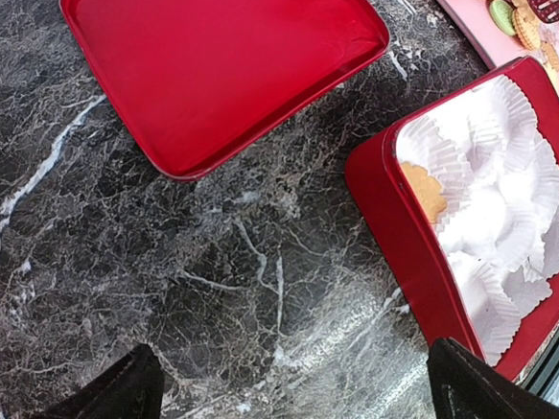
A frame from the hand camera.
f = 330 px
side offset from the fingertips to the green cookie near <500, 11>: right 21.9 centimeters
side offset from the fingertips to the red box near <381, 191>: right 4.6 centimeters
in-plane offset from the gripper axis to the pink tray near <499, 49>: right 20.3 centimeters, up 10.9 centimeters
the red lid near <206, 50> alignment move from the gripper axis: left 5.7 centimeters, up 9.0 centimeters
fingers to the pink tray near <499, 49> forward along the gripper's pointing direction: 23.1 centimeters
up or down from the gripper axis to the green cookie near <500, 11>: up
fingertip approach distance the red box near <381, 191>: 9.2 centimeters
